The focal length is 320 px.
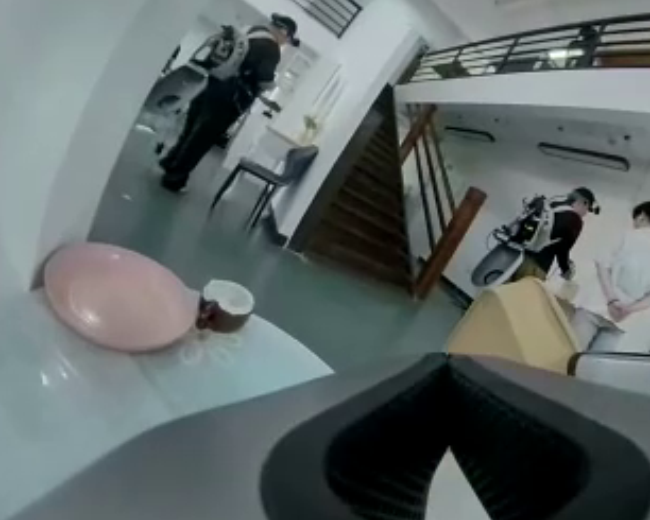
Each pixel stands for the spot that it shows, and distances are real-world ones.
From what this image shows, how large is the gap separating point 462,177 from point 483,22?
3.891 m

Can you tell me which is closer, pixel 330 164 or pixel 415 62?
pixel 330 164

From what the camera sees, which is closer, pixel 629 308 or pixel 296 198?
pixel 629 308

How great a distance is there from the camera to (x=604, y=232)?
7.705ft

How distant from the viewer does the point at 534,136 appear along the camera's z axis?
3.220 m

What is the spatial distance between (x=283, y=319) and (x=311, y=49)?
4.991 metres

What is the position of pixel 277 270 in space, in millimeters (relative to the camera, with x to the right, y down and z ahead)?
(-316, 71, 2252)

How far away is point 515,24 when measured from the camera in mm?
4371

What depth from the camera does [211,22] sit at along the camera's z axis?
16.101 feet

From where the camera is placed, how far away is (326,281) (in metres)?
2.491

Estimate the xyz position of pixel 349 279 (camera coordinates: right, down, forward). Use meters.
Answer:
(0.196, 0.160, 2.737)

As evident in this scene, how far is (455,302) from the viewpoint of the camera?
11.918 ft

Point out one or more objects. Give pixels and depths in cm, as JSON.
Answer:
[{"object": "container", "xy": [515, 325], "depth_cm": 20.5}]

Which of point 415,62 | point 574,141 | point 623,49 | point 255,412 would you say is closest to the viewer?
point 255,412

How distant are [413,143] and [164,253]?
3.713 meters

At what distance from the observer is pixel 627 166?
1.968 metres

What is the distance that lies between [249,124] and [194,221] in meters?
2.378

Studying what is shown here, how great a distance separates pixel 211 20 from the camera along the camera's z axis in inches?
192.50
